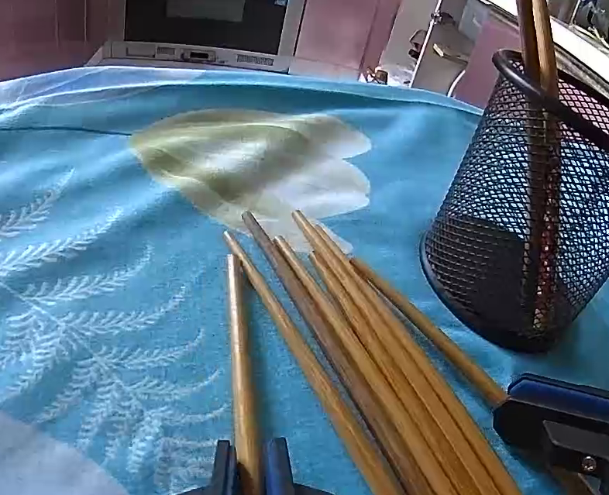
(1) Checking: how far is point (208, 492) from my camera right now?
[1] 9.0 cm
[2] 21.0 cm
[3] 13.7 cm
Solution: 1
(2) Could you figure out which of point (492, 263) and point (584, 235) is farther away?
[1] point (584, 235)
[2] point (492, 263)
Solution: 2
(3) distance from point (492, 263) to point (495, 315) in cm?
Solution: 2.1 cm
(4) From where this photo was taken, how far away is point (256, 387)?
[1] 14.1 cm
[2] 34.0 cm
[3] 21.9 cm
[4] 52.8 cm
Solution: 1
